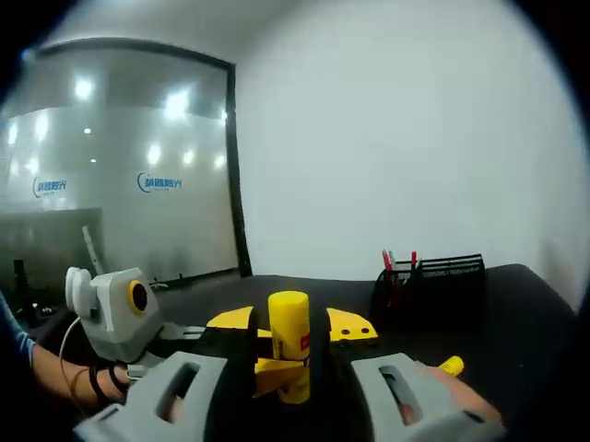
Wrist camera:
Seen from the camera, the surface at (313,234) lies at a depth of 77.1cm.
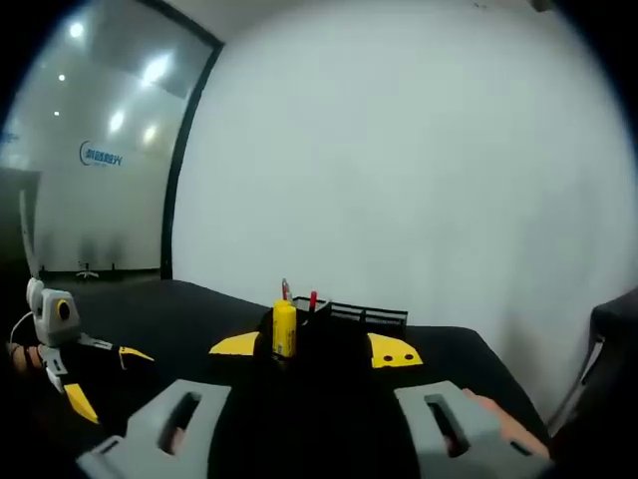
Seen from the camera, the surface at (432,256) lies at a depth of 48.3cm.
